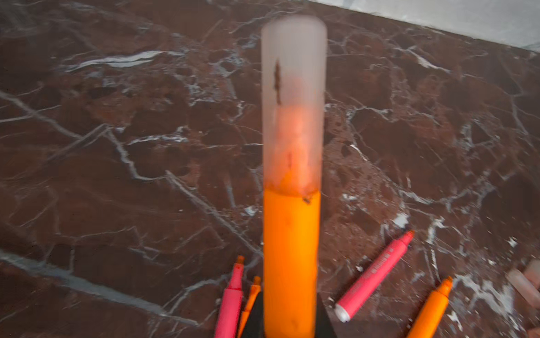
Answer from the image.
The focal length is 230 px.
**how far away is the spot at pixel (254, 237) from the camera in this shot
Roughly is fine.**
23 centimeters.

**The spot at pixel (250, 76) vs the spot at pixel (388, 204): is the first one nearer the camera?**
No.

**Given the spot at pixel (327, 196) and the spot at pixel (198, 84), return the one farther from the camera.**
The spot at pixel (198, 84).

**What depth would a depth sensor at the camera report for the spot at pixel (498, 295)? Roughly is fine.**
24 centimeters.

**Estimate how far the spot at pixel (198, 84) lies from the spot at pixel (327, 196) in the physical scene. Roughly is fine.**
20 centimeters.

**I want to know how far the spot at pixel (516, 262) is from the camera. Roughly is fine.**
26 centimeters.

